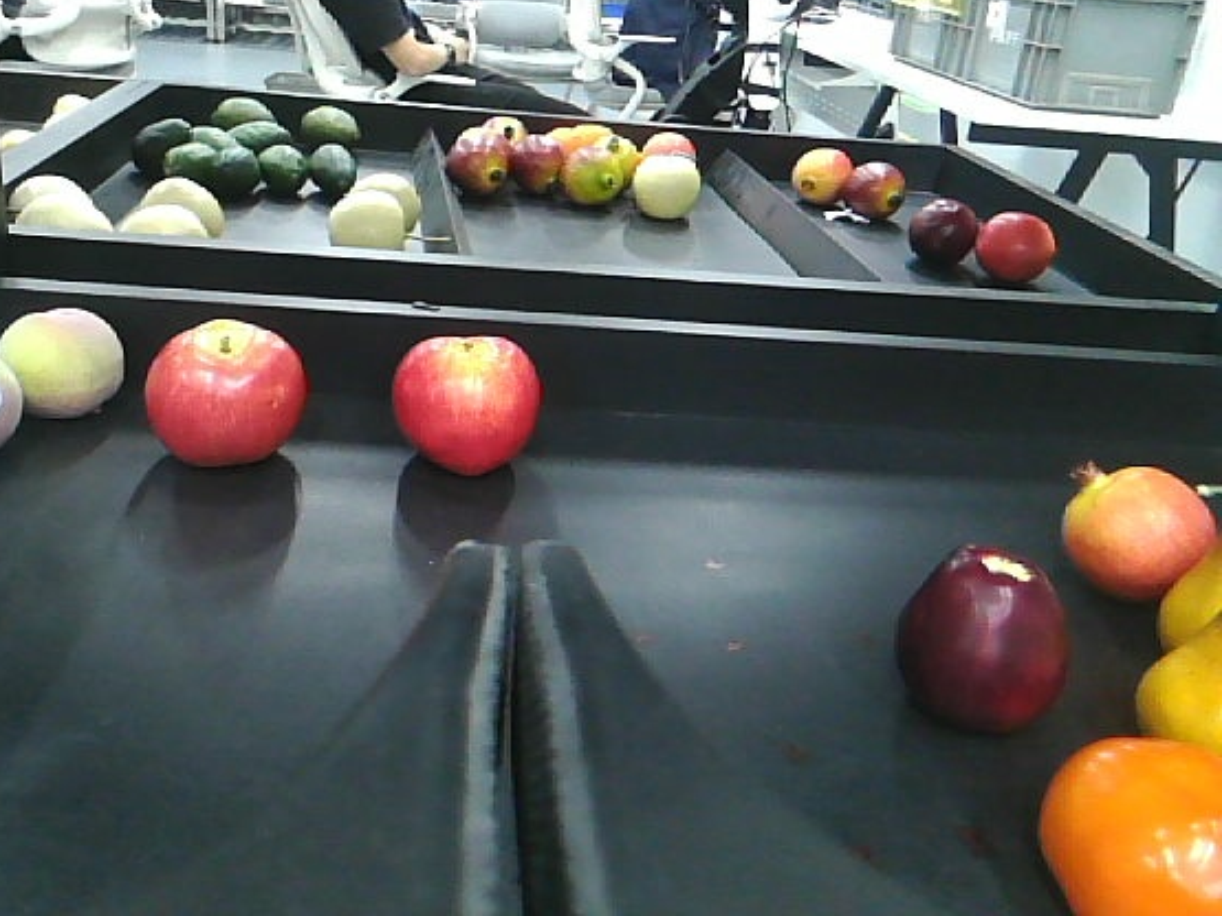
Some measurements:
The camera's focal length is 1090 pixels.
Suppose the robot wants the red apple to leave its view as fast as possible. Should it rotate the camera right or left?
right
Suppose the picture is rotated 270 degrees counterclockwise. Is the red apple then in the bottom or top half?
top
